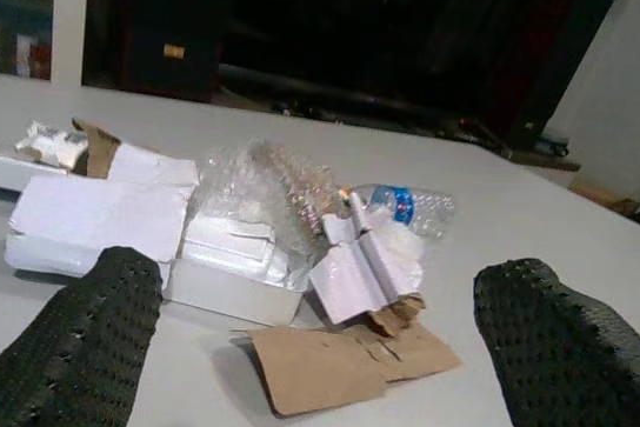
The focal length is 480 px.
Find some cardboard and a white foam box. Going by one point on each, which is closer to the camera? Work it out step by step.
Cardboard: at (317, 369), depth ≈ 27.3 cm
White foam box: at (199, 286), depth ≈ 30.1 cm
Depths: 27.3 < 30.1
Closer to the camera: cardboard
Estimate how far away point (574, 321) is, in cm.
7.3
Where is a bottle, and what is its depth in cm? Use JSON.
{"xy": [424, 209], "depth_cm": 50.6}
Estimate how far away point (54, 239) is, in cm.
27.5
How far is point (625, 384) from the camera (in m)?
0.062
